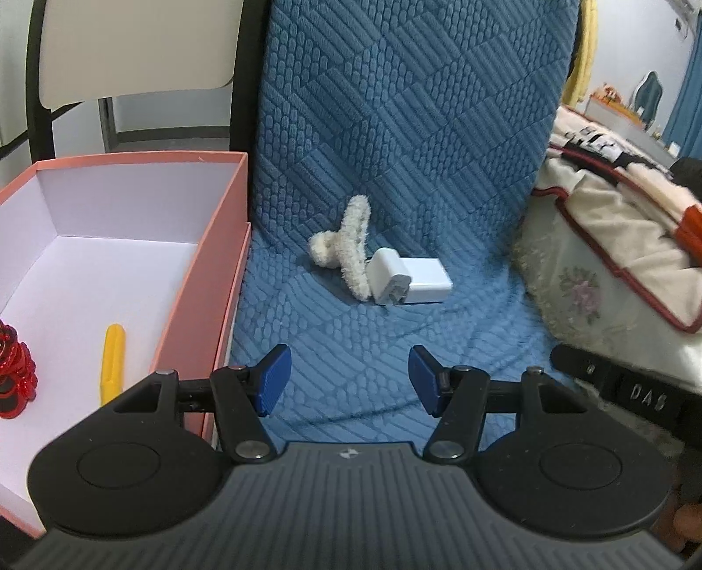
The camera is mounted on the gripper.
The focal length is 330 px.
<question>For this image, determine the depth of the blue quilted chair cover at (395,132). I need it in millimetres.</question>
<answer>331 mm</answer>
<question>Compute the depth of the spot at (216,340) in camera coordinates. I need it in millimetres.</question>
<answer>226 mm</answer>
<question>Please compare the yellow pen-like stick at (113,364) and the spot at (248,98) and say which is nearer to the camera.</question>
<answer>the yellow pen-like stick at (113,364)</answer>
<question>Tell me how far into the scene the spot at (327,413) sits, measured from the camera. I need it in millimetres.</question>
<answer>242 mm</answer>
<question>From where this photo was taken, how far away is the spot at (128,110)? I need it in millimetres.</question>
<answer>1319 mm</answer>
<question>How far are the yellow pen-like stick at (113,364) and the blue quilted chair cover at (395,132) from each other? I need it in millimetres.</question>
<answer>353 mm</answer>
